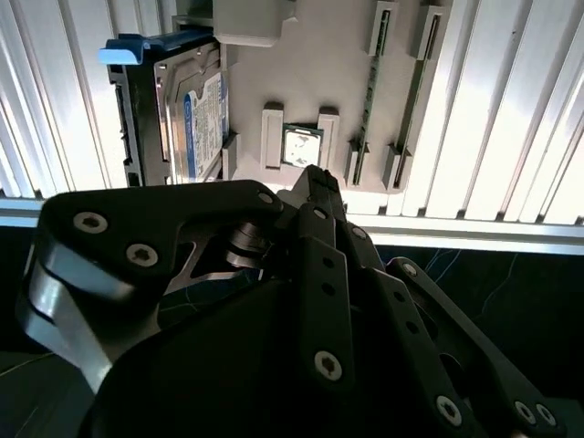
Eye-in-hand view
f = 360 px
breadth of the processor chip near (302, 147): 3cm
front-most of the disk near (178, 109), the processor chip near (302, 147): The disk
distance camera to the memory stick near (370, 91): 28cm
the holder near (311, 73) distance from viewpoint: 30cm
